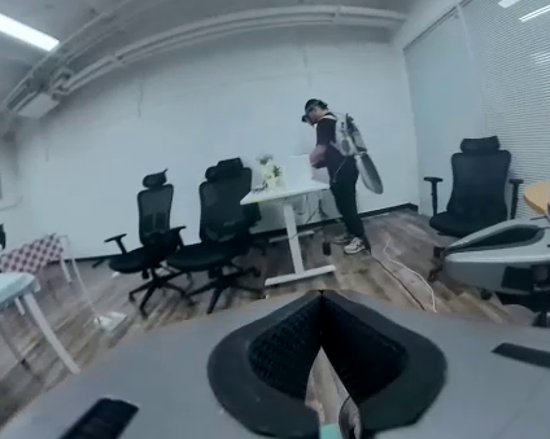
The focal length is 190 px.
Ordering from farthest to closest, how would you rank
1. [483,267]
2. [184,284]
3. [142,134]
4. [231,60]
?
[142,134] → [231,60] → [184,284] → [483,267]

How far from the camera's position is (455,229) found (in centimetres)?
88.3

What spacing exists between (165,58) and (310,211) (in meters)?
3.173

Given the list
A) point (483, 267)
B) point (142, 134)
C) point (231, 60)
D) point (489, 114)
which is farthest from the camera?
point (142, 134)

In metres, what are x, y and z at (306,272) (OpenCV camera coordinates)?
(0.253, 0.447, 1.602)

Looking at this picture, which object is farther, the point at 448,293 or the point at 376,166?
the point at 376,166

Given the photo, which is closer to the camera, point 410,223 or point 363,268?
point 363,268

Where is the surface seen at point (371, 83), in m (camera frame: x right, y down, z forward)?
(1.298, -1.936, 2.131)

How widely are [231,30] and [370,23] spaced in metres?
1.785

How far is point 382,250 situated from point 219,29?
3.143 m

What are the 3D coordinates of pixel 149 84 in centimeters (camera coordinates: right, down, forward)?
(-196.8, -190.0, 237.9)

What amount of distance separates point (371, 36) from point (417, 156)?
199.2 cm

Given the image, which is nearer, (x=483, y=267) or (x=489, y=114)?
(x=483, y=267)

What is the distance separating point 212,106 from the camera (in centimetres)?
240.7

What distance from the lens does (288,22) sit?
1.699 metres

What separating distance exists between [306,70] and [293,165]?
182.7 centimetres

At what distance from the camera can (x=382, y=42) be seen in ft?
6.311

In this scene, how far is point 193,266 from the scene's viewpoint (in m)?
1.318

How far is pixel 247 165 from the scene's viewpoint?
2568 mm

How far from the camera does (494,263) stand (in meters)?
0.092

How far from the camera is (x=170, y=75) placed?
233.3 centimetres

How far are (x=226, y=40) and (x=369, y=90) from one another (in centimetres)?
219.0

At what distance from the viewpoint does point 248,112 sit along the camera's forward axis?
7.856ft
